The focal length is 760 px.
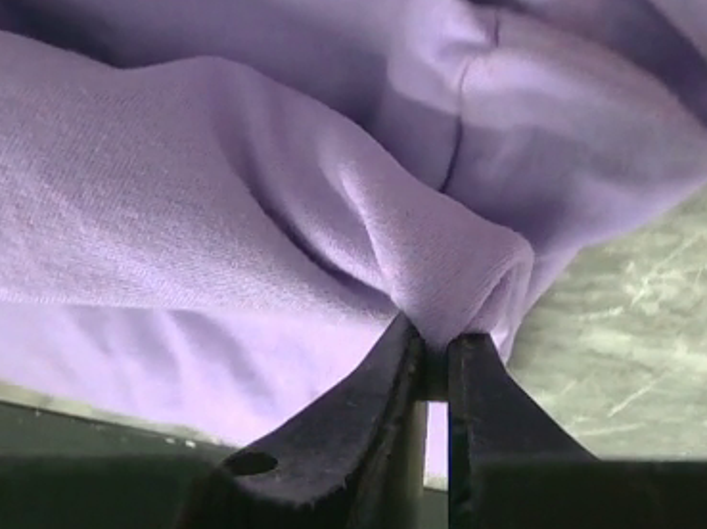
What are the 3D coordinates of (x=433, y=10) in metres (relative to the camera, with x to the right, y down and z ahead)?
(0.015, -0.048, 0.139)

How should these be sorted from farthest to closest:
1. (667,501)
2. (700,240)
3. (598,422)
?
(598,422) > (700,240) > (667,501)

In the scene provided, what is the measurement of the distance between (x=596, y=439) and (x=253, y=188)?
0.216 meters

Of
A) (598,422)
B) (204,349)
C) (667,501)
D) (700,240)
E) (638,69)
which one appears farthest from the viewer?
(598,422)

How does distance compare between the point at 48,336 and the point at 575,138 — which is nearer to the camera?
the point at 575,138

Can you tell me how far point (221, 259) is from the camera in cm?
14.6

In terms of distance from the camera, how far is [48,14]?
174 mm

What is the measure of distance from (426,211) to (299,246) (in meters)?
0.028

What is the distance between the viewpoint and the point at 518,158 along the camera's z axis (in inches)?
5.92

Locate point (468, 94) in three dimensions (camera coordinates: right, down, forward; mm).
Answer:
(22, -33, 143)

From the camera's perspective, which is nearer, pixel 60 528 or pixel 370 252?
pixel 60 528

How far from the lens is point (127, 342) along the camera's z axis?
0.777 feet

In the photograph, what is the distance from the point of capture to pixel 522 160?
0.150 metres

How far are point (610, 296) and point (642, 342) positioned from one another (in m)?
0.028

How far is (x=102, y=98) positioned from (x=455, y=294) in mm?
74

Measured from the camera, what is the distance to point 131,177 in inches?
5.64

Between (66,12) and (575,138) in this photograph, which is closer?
(575,138)

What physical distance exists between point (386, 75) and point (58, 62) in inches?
2.47

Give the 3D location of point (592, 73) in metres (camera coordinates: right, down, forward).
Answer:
(0.043, -0.035, 0.130)

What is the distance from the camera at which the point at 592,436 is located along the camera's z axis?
30.4 cm

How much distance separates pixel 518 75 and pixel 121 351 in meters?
0.157

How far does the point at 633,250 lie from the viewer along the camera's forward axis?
0.204 meters

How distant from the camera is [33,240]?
15.0cm
